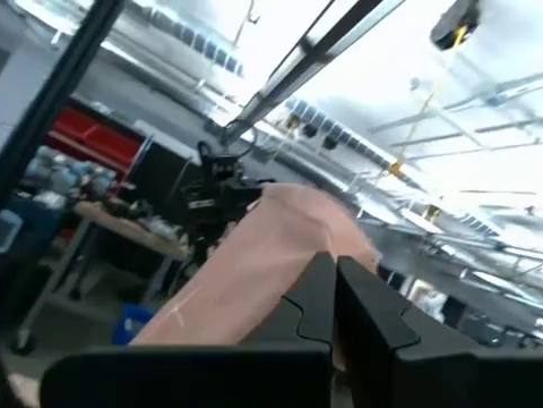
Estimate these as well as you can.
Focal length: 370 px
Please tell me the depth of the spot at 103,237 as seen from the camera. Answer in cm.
297.5cm.
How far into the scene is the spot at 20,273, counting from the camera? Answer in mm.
2541mm.
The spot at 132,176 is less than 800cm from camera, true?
Yep.
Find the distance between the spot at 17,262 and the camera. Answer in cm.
253.5cm.
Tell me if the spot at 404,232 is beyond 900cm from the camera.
Nope.
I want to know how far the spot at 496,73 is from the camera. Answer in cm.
244.3cm.
